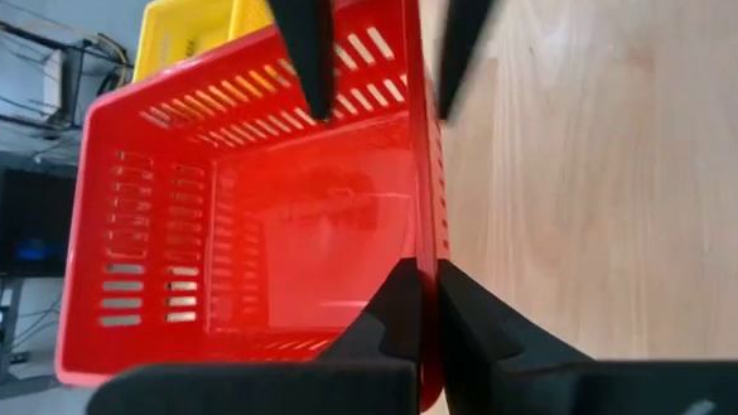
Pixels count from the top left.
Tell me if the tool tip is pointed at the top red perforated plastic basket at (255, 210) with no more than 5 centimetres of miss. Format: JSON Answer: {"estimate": false}
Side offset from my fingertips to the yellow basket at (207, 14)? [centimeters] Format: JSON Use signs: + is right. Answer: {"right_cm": -19.5}
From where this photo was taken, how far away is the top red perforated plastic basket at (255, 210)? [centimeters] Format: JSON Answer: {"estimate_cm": 20.5}
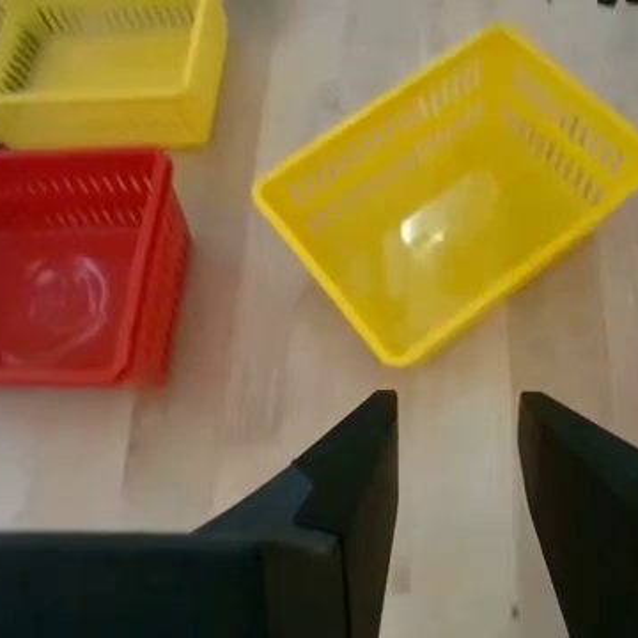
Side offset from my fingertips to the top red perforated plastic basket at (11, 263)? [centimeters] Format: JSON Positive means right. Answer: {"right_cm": -22.4}
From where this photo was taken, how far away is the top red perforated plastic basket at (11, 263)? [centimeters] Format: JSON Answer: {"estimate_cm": 31.0}
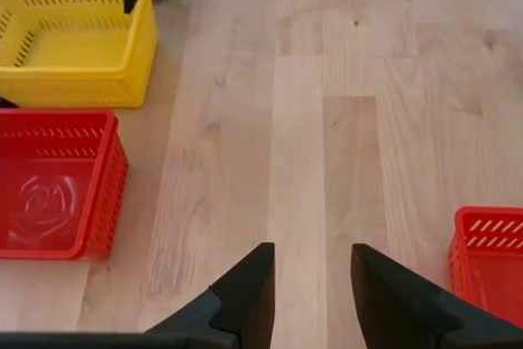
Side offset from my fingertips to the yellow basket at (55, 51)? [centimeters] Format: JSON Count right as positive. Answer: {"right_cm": -23.9}
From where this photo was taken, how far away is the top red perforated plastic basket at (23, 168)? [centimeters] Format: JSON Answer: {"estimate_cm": 31.3}
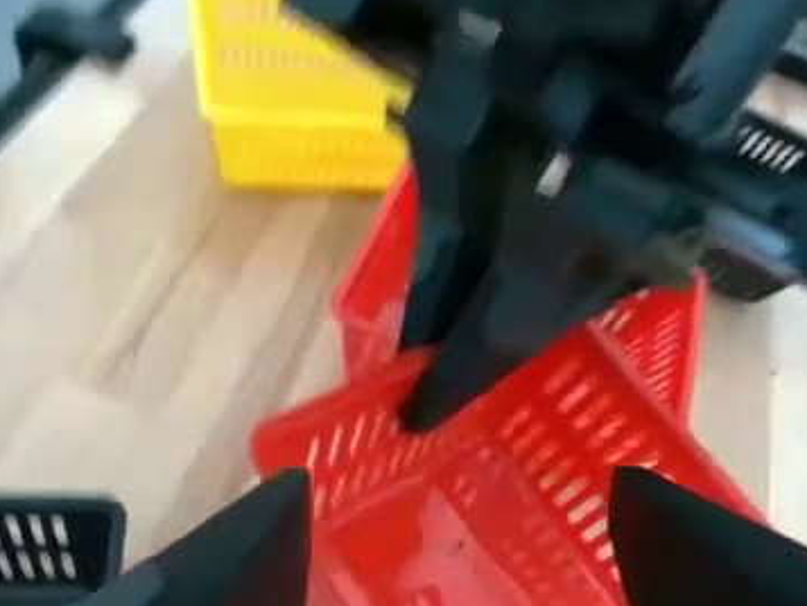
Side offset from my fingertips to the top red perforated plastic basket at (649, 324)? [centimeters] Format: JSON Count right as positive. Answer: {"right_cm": 11.8}
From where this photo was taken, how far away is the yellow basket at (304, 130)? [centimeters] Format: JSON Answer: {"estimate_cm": 34.5}
